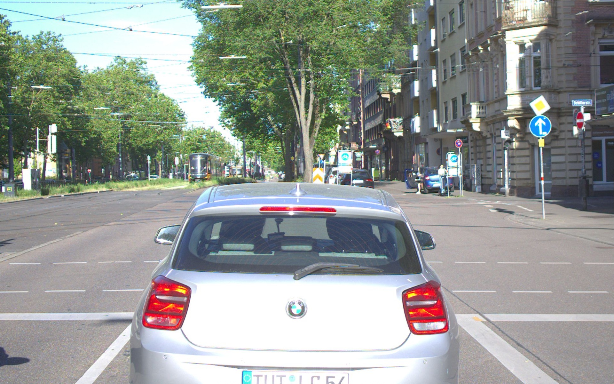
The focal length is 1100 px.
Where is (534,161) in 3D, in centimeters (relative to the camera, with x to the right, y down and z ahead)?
(1064, -124, 5074)

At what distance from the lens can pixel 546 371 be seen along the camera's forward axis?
8353mm

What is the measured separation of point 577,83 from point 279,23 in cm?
1930

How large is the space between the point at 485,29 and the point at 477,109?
471 centimetres

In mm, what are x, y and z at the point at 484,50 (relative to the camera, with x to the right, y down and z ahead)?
(9813, -7461, 59696)

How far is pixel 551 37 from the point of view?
161 ft

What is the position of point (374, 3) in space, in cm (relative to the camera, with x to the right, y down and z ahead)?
(399, -1045, 6239)

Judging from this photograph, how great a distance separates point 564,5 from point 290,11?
2095 cm

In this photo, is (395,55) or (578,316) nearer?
(578,316)

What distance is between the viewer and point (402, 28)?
69.6 meters

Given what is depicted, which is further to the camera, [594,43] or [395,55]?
[395,55]

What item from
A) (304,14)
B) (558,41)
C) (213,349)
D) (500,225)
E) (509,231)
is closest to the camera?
(213,349)

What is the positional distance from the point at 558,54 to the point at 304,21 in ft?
61.4

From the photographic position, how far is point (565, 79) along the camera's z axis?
49295 mm

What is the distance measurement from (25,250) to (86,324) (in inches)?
373

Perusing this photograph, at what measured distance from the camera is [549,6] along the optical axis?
48.8 m

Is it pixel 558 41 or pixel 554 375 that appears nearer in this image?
pixel 554 375

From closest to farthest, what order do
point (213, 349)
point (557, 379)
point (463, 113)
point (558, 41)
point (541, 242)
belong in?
point (213, 349) → point (557, 379) → point (541, 242) → point (558, 41) → point (463, 113)

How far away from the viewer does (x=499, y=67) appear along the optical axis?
57301 millimetres

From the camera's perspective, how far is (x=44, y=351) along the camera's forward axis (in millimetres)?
8952

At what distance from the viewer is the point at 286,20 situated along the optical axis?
61.1 m

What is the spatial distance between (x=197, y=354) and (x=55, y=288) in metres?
8.70

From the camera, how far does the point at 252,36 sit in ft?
208
